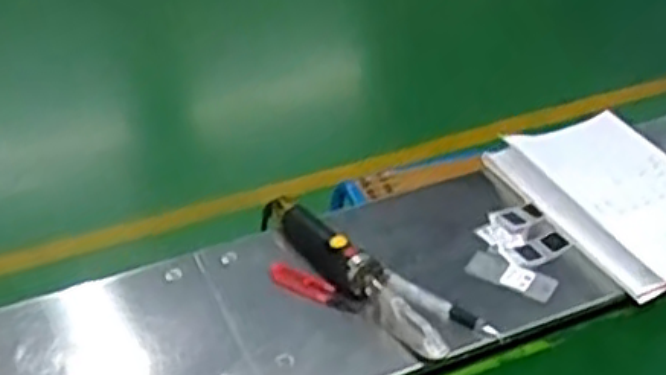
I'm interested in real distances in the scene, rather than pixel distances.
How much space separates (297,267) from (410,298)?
0.124 meters

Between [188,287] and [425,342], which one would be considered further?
[188,287]

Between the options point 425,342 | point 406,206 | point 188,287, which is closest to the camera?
point 425,342

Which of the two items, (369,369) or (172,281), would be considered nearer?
(369,369)

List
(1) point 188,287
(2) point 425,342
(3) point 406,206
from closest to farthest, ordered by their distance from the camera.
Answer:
(2) point 425,342
(1) point 188,287
(3) point 406,206

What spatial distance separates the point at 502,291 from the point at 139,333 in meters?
0.352

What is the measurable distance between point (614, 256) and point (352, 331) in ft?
0.904

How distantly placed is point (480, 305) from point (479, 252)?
0.203ft

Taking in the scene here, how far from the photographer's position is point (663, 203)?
1008 mm

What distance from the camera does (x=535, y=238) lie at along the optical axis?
38.19 inches

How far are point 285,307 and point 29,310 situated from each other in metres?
0.246

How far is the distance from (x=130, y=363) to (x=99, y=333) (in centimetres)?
5.0

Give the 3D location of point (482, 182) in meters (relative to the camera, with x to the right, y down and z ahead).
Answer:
(0.174, -0.006, 1.075)

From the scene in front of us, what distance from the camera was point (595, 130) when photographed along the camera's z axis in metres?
1.097

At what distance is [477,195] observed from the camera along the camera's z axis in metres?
1.044

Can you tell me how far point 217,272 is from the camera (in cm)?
92.8

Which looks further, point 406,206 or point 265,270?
point 406,206

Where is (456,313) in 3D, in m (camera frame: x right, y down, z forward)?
(0.117, 0.119, 0.876)

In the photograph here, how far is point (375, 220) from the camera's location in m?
1.005

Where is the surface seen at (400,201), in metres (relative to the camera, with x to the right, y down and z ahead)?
(0.074, 0.016, 1.022)

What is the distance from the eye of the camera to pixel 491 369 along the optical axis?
0.858 meters

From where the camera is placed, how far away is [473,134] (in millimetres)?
2138

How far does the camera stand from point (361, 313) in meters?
0.896
